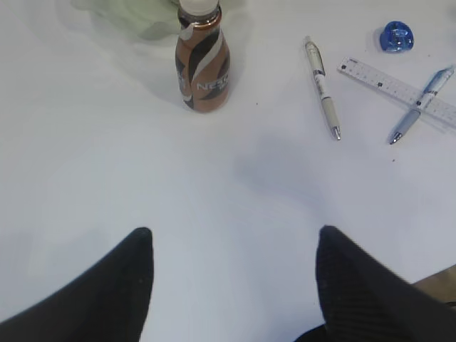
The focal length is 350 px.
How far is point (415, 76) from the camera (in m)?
0.453
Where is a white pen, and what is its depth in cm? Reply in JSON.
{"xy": [314, 55], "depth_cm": 44.9}
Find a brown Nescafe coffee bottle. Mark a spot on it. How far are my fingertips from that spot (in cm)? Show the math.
Where the fingertips would meet: pixel (235, 251), depth ≈ 12.0 cm
Brown Nescafe coffee bottle: pixel (201, 49), depth ≈ 31.2 cm
Forward = object depth - fingertip depth = 31.2 - 12.0 = 19.2 cm
Right of the fingertips ≈ -2.6 cm
Down from the fingertips ≈ -12.9 cm
Straight-line distance = √(forward² + right² + down²) = √(19.2² + (-2.6)² + (-12.9)²) = 23.3 cm
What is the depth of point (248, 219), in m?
0.381
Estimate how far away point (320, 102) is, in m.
0.435
